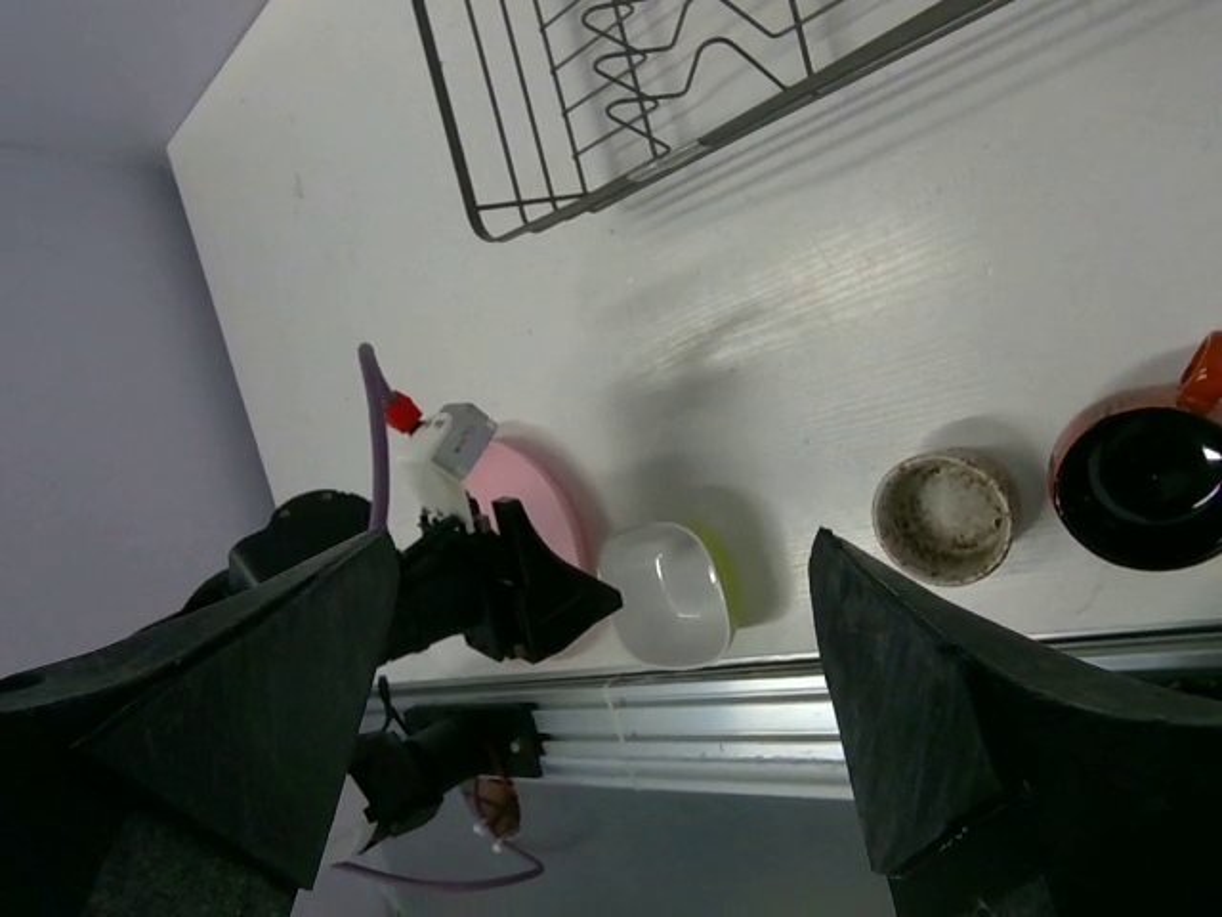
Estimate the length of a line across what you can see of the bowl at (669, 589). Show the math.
Real span: about 10.8 cm
Edges: (644, 525), (686, 668)
Span in the image = sqrt((686 - 644)^2 + (668 - 525)^2) = 149 px
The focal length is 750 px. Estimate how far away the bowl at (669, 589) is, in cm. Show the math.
Distance = focal length * real span / span in the image = 750 * 10.8 / 149 = 54.4 cm
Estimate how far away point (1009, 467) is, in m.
0.41
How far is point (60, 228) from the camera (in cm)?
86.1
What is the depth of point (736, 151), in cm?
46.9
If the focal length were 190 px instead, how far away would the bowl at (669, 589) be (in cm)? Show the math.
Distance = focal length * real span / span in the image = 190 * 10.8 / 149 = 13.8 cm
